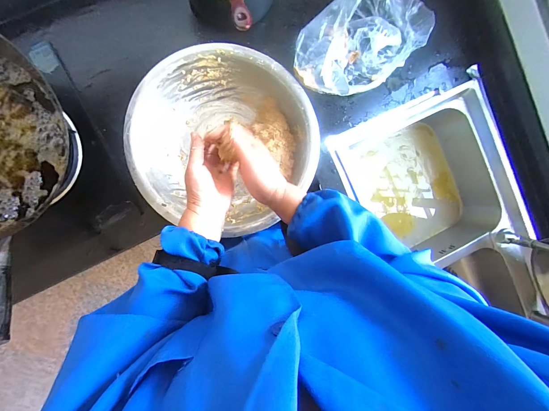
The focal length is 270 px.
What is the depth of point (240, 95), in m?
0.511
